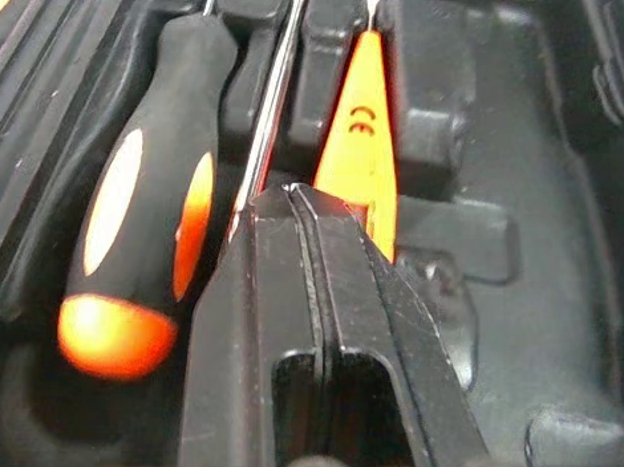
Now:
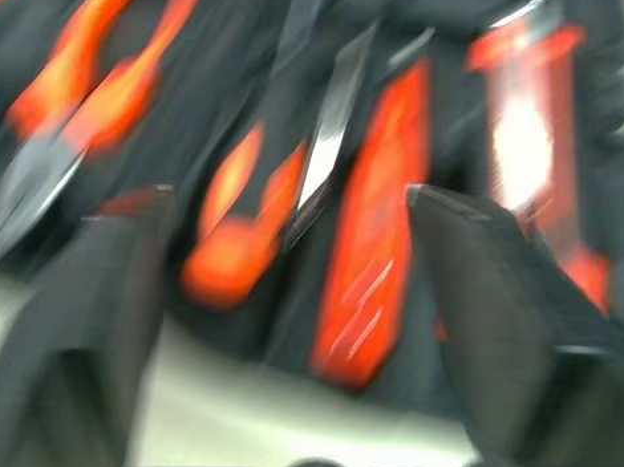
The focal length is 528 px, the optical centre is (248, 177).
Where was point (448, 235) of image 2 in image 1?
on the gripper
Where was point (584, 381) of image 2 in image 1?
on the gripper
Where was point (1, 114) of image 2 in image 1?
out of view
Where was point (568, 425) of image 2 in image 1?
on the gripper
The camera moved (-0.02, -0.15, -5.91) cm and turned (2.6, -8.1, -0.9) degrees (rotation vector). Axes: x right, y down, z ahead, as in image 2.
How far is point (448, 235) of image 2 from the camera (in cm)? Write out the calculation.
In image 1: it moves with the camera, so can't triangulate
Depth ≈ 8.8 cm
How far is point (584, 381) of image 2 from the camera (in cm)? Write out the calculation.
In image 1: it moves with the camera, so can't triangulate
Depth ≈ 6.8 cm
